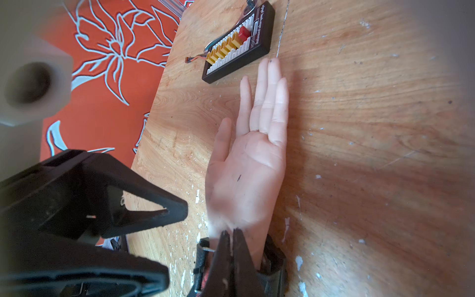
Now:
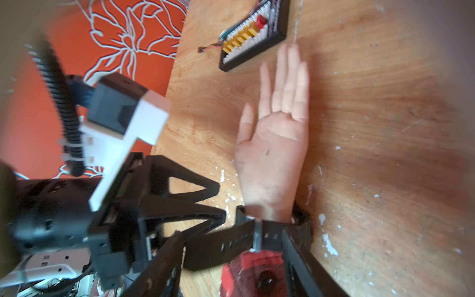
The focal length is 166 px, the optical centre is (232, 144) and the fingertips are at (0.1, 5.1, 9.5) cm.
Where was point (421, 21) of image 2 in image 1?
[409, 40]
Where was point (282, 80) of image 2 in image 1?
[261, 97]
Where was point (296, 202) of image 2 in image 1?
[270, 238]
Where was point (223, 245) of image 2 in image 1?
out of view
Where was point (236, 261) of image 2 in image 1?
out of view
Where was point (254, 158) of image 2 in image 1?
[224, 183]
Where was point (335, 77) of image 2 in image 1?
[317, 96]
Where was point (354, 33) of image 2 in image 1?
[338, 50]
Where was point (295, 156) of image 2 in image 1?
[268, 186]
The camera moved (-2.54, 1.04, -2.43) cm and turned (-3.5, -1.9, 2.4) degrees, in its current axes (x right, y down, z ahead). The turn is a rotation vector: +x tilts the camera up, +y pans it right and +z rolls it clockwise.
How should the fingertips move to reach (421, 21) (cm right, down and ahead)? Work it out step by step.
Same point in image 1: (409, 40)
Lens distortion: small
Corrected for the turn = (409, 40) rotated by (3.5, 1.9, -2.4) degrees = (424, 13)
Parallax in y = 13 − 21 = -8 px, too small to triangulate
Estimated depth ≈ 13.3 cm
Right of the camera ≈ 15.2 cm
Down from the camera ≈ -9.2 cm
Offset = (right, down, depth) − fingertips = (15.2, -9.2, 13.3) − (0.1, 5.1, 9.5) = (15.1, -14.3, 3.8) cm
Would the fingertips close on that exact spot? no
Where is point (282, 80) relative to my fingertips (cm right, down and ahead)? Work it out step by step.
Same point in image 1: (261, 97)
Lens distortion: small
Corrected for the turn = (261, 97) rotated by (3.5, 1.9, -2.4) degrees = (265, 84)
Parallax in x = 265 − 282 = -17 px
Pixels from centre = 265 − 232 = 33 px
Depth = (focal length × move right − pixels from centre × move ahead) / parallax = (166 × (-2.54) − 33 × (-2.43)) / (-17) = (-421.64 − (-80.19)) / (-17) = -341.45 / (-17) = 20.1 cm
Right of the camera ≈ 6.1 cm
Down from the camera ≈ -7.2 cm
Offset = (right, down, depth) − fingertips = (6.1, -7.2, 20.1) − (0.1, 5.1, 9.5) = (6.0, -12.3, 10.6) cm
Would the fingertips close on that exact spot? no
